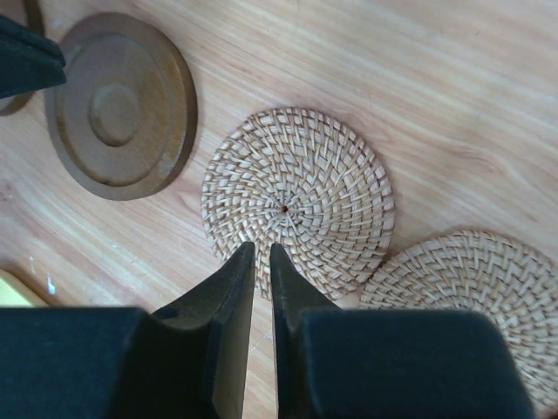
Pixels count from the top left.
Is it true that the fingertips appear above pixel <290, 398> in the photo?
yes
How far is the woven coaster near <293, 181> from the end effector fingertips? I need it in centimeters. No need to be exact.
5 cm
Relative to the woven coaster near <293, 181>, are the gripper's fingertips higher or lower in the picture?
lower
